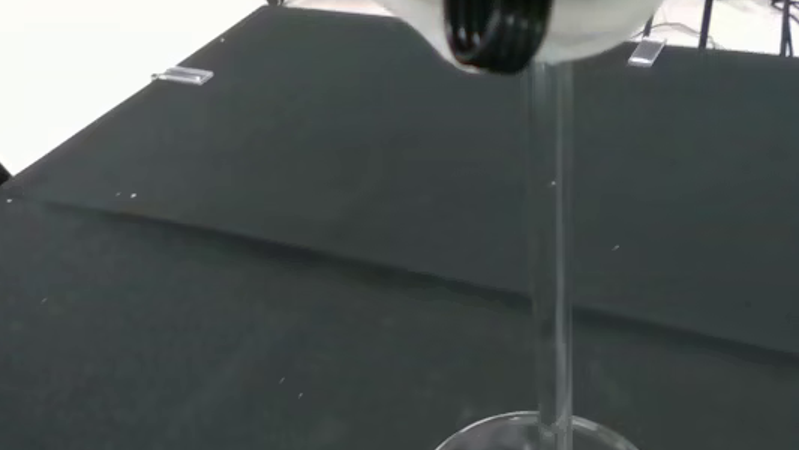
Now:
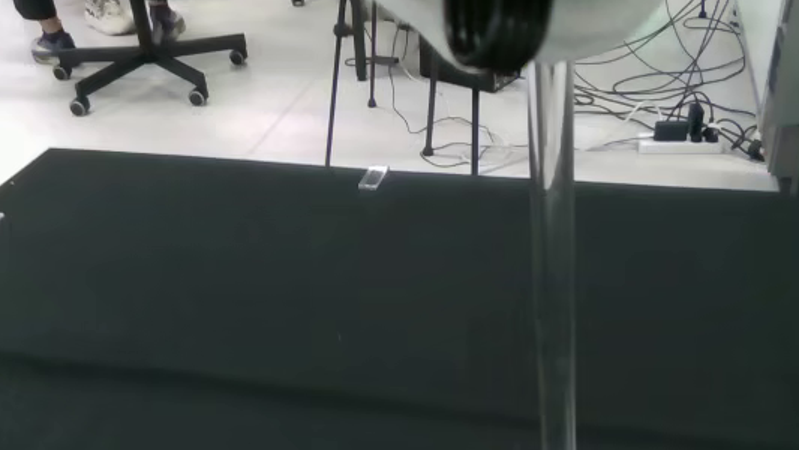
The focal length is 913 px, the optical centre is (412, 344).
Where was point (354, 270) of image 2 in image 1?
[629, 163]
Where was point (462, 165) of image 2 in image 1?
hidden
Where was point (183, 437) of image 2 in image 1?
[420, 352]
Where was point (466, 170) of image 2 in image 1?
hidden
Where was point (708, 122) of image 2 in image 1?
out of view
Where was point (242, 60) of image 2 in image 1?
out of view
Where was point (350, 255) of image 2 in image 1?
[622, 144]
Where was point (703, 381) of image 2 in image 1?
out of view
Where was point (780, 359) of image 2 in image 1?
out of view
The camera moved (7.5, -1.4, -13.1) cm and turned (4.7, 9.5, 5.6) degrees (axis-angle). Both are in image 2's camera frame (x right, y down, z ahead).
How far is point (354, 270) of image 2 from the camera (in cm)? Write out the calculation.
Match in image 1: (629, 163)
Lens distortion: small
Corrected for the turn = (629, 163) rotated by (-4.7, -9.5, -5.6) degrees = (458, 231)
Parallax in x = 458 − 354 = 104 px
Pixels from centre = 458 − 412 = 46 px
Depth = (focal length × move right − pixels from centre × move ahead) ÷ parallax = (913 × 7.5 − 46 × (-13.1)) ÷ 104 = (6847.5 − (-602.6)) ÷ 104 = 7450.1 ÷ 104 = 71.6 cm
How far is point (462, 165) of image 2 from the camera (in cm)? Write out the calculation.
Match in image 1: hidden, so can't triangulate
Depth by eye ≈ 249.7 cm
